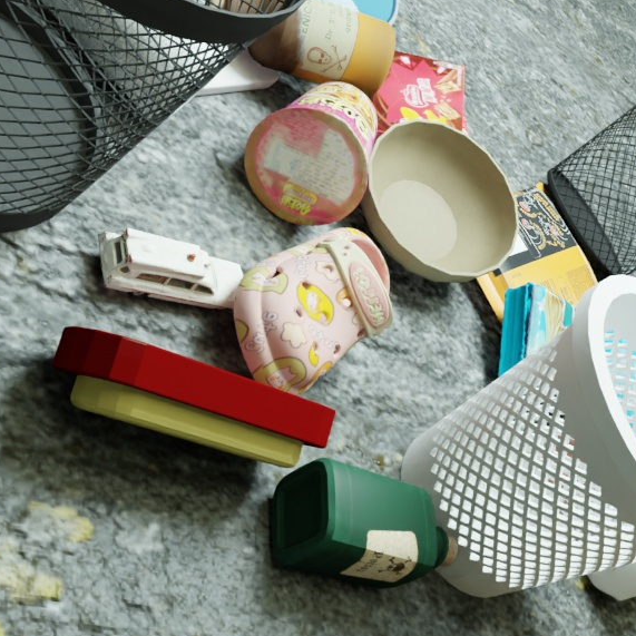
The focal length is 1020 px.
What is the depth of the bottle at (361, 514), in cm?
66.3
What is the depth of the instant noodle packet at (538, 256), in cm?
101.4
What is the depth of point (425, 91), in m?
0.972
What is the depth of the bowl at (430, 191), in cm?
89.4
